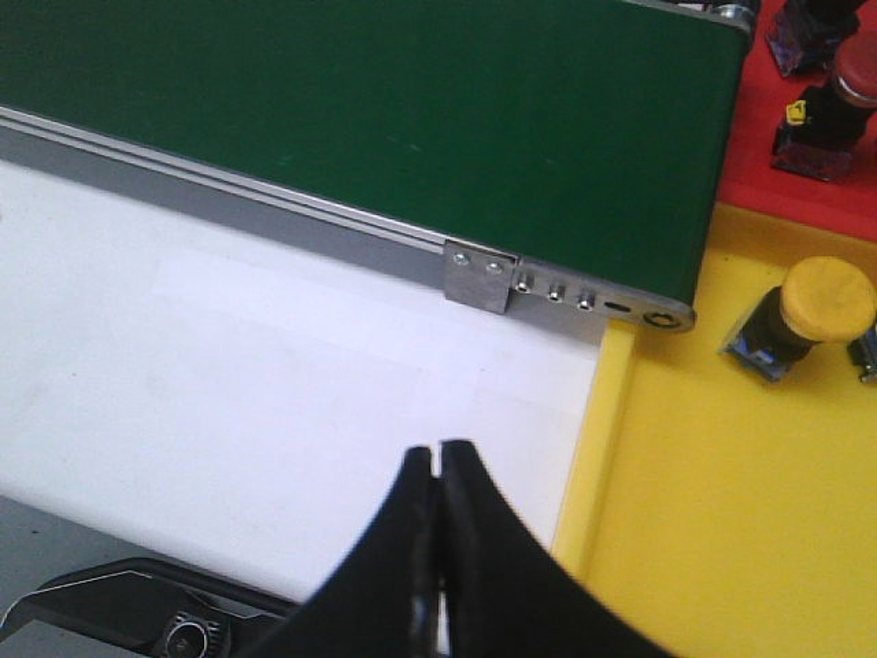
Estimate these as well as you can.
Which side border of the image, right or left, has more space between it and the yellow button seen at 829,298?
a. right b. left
b
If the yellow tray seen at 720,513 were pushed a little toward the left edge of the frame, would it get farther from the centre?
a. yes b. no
b
